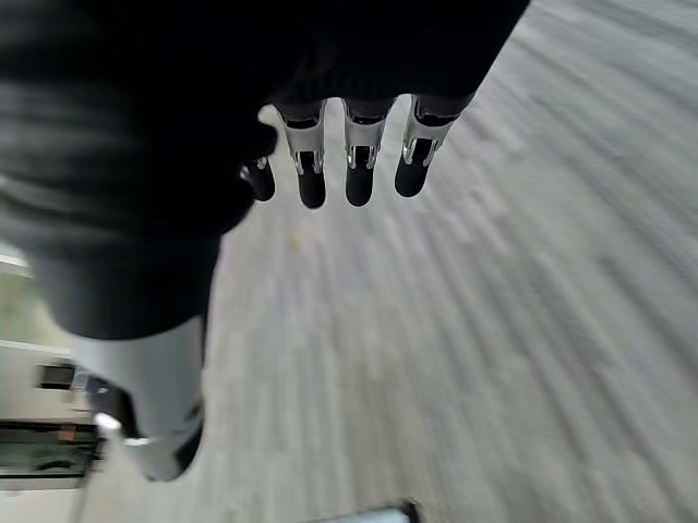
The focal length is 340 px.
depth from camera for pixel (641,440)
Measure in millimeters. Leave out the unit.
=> 497
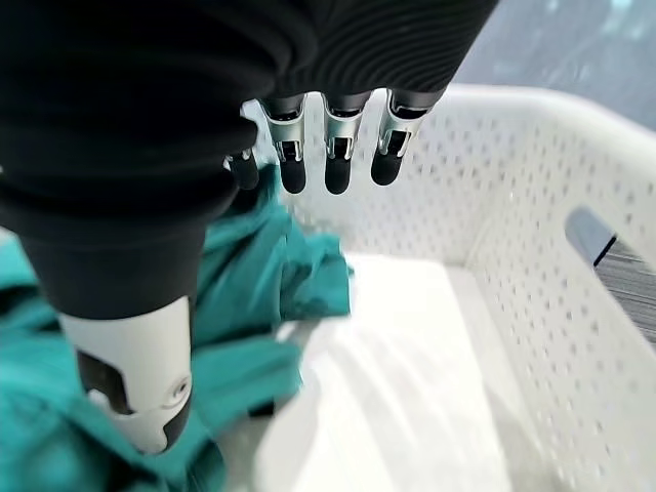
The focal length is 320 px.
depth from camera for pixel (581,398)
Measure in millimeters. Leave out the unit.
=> 195
